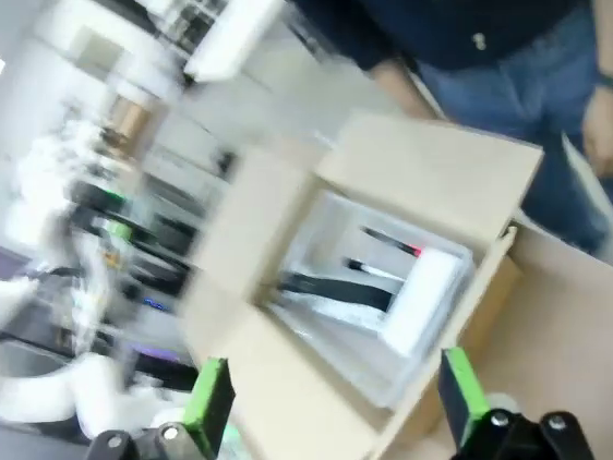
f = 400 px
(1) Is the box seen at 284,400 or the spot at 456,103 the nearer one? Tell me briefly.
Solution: The box seen at 284,400 is closer.
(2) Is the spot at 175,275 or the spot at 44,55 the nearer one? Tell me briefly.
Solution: The spot at 175,275 is closer.
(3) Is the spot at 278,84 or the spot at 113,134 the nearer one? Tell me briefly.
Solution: The spot at 113,134 is closer.
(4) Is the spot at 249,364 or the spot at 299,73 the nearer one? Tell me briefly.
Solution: The spot at 249,364 is closer.
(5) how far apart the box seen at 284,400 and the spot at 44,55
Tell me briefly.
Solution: About 16.7ft apart.
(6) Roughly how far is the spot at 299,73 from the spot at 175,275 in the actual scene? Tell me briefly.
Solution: I'd say 5.6ft.
